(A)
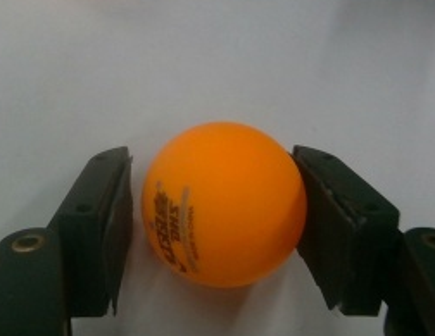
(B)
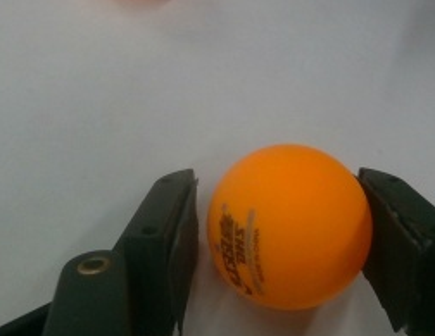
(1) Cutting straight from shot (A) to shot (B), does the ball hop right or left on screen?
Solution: Right
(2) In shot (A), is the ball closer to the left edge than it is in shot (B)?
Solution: Yes
